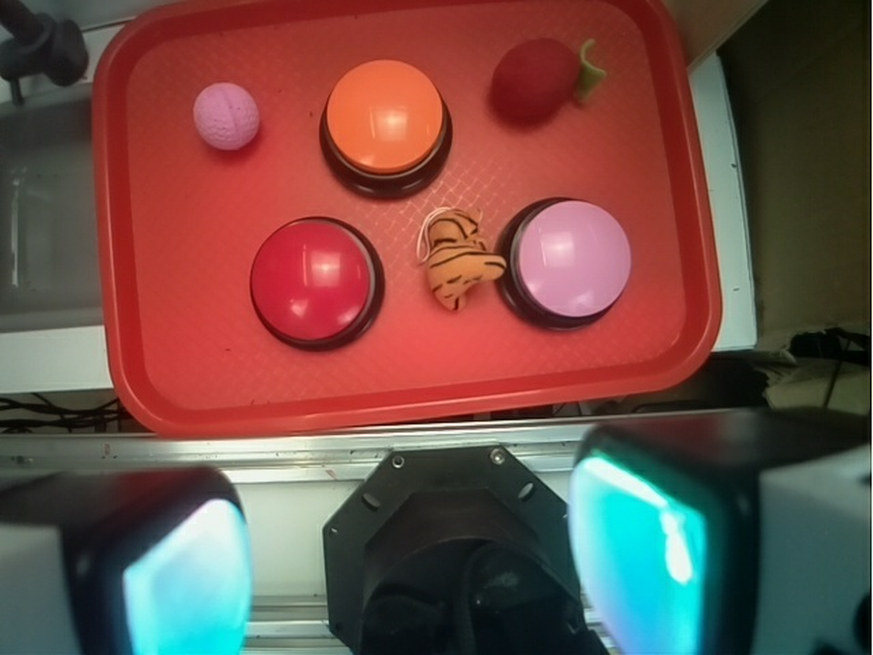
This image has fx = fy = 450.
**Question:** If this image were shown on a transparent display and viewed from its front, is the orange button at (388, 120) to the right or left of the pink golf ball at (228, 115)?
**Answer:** right

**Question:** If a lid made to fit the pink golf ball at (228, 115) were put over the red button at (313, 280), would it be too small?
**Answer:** yes

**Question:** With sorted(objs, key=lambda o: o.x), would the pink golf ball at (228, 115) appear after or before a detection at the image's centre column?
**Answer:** before

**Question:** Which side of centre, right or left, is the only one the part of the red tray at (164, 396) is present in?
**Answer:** left

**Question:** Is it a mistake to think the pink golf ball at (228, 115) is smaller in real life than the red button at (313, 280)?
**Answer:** no

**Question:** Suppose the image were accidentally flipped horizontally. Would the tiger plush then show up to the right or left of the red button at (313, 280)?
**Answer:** left

